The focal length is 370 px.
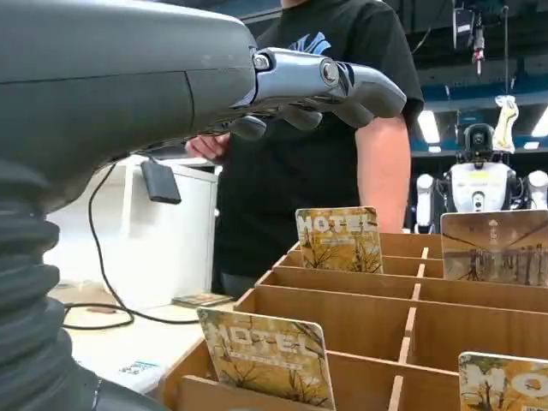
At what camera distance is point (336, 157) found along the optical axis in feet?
2.043

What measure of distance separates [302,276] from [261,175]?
1.500ft

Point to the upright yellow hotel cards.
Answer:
(269, 354)

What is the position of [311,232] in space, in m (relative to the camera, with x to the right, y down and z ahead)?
(0.025, 0.018, 0.245)

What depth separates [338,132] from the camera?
2.040 ft

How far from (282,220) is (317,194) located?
7.8cm

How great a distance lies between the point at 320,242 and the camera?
0.802ft

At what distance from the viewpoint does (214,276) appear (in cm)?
72.7

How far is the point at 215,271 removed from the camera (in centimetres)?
73.0

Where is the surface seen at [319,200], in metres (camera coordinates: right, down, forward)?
(0.080, -0.008, 0.633)

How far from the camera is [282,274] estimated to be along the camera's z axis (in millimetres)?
235

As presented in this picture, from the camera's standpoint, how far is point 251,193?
0.688 m

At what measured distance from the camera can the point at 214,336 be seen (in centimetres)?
14.3
